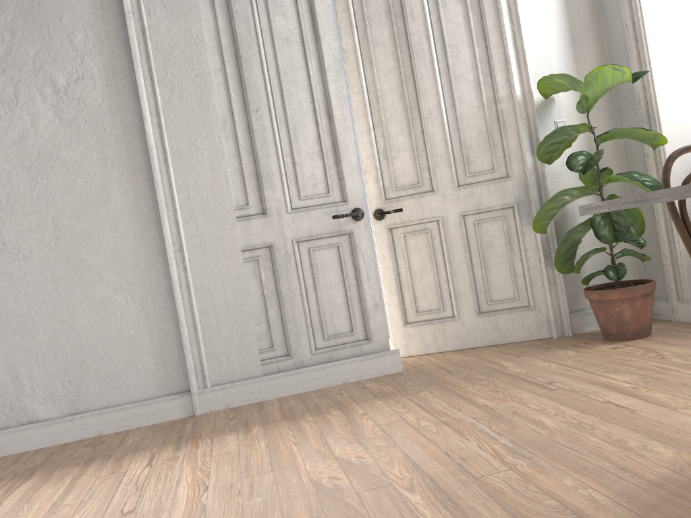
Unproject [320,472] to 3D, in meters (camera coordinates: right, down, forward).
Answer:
(-0.09, 0.75, 2.14)

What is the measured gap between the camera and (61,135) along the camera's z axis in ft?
10.9

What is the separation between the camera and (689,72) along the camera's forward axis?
3.66 metres

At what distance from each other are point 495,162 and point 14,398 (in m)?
3.17

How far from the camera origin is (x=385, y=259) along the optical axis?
4065mm

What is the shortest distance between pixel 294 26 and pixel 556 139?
68.3 inches

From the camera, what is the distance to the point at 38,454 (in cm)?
310

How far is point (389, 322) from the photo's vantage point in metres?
4.11

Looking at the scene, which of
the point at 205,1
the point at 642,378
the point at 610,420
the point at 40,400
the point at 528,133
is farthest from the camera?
the point at 528,133

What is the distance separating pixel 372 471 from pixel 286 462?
0.41 m

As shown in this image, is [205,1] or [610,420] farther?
[205,1]

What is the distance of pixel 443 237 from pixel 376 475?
222 centimetres

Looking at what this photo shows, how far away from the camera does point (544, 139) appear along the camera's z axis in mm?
3675

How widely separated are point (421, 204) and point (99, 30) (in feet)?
7.19

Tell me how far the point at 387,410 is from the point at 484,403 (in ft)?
1.49

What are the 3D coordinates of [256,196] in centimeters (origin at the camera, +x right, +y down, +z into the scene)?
(-53, -40, 355)

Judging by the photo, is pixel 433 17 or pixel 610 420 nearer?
pixel 610 420

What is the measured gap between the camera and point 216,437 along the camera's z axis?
2.85 m

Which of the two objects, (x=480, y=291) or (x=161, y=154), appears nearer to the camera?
(x=161, y=154)

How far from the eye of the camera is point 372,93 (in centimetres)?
405

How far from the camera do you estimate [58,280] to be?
10.8ft

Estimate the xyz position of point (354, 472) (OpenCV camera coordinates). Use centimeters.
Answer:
(3, 73, 209)

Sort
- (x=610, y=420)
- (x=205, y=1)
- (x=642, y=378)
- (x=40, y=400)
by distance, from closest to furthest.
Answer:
1. (x=610, y=420)
2. (x=642, y=378)
3. (x=40, y=400)
4. (x=205, y=1)
